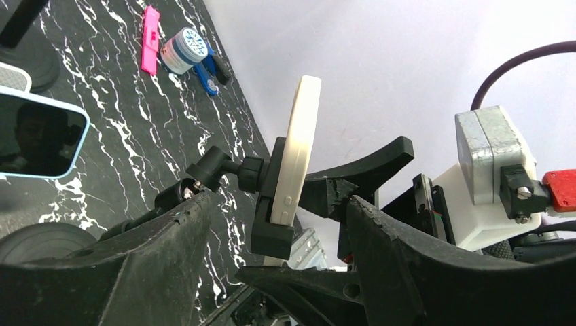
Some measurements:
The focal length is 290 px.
How much do the fingers need to go left or right to get in line with the stand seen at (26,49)? Give it in cm. Answer in JSON. Use signs: + is left.
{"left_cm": 30.4}
Can you confirm the phone seen at (45,123) lies to the right of the end effector? Answer in JSON.
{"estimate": false}
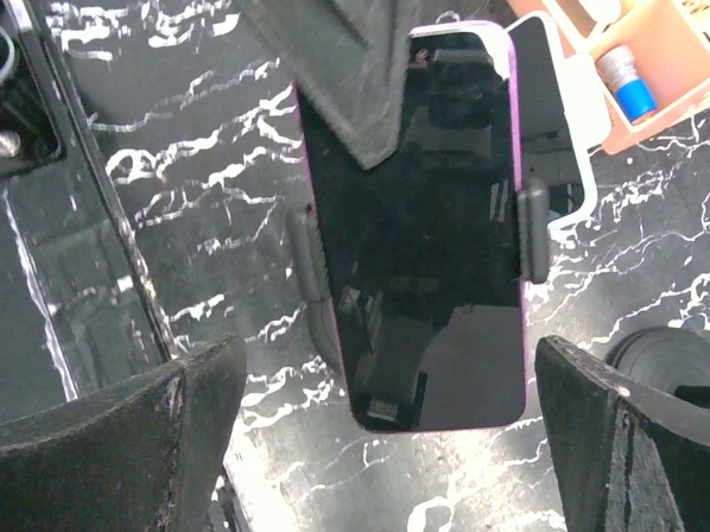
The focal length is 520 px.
How much do the fingers need to go left or right to get in line with the phone seen at (419,221)? Give it in cm. Answer in JSON. Count left as positive.
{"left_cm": -1.0}
